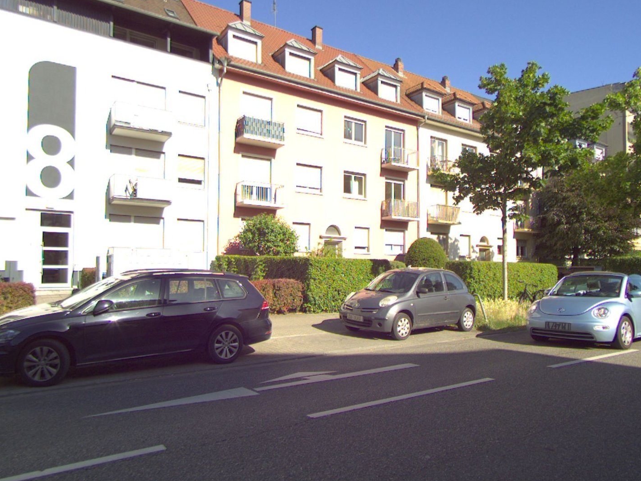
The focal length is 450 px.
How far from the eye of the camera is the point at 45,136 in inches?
641

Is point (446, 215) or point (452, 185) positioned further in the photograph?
point (446, 215)

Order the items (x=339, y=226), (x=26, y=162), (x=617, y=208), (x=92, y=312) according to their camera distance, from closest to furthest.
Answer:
1. (x=92, y=312)
2. (x=26, y=162)
3. (x=339, y=226)
4. (x=617, y=208)

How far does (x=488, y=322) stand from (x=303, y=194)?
13280 mm

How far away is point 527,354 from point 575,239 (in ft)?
93.4

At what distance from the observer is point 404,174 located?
28.0m

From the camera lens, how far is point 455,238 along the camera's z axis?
30583 millimetres

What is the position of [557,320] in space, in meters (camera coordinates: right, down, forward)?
(4.77, 1.56, 9.39)

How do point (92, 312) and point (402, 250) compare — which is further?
point (402, 250)

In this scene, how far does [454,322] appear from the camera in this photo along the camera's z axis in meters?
11.3

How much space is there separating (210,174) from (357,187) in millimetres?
9412

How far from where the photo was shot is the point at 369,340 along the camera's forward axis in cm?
951

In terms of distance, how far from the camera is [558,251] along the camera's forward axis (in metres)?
33.8

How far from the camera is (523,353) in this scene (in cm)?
820

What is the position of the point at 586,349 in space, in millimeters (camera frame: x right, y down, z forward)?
(4869, 1933, 8588)

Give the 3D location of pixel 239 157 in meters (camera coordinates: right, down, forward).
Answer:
(-3.94, -3.86, 21.43)

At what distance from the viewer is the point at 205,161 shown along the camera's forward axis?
2018 cm

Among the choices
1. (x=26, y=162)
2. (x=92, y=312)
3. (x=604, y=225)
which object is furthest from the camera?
(x=604, y=225)

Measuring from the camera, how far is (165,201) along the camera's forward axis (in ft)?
58.6

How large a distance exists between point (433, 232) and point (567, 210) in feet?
34.8

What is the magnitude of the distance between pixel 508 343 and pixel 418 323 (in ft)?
6.16

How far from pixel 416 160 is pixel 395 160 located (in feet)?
9.10

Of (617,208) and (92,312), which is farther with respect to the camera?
(617,208)
